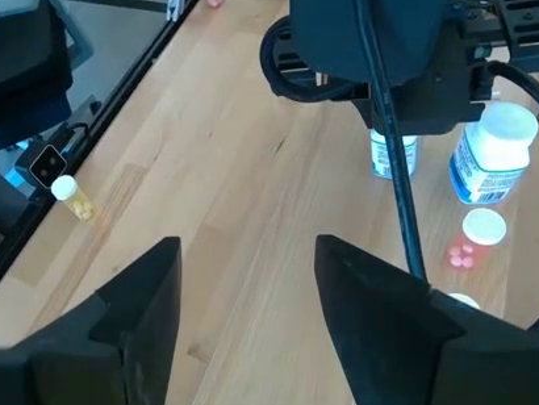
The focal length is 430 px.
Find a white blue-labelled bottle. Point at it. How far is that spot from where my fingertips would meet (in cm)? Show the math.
Where the fingertips would meet: pixel (253, 257), depth ≈ 10.9 cm
White blue-labelled bottle: pixel (492, 159), depth ≈ 32.5 cm
Forward = object depth − fingertip depth = 32.5 − 10.9 = 21.6 cm
Right of the fingertips ≈ 20.6 cm
Down from the fingertips ≈ -3.8 cm
Distance = √(forward² + right² + down²) = √(21.6² + 20.6² + (-3.8)²) = 30.1 cm
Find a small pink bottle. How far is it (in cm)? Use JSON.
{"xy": [483, 233], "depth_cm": 30.0}
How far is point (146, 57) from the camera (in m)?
0.638
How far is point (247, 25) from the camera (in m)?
0.642
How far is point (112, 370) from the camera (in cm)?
5.2
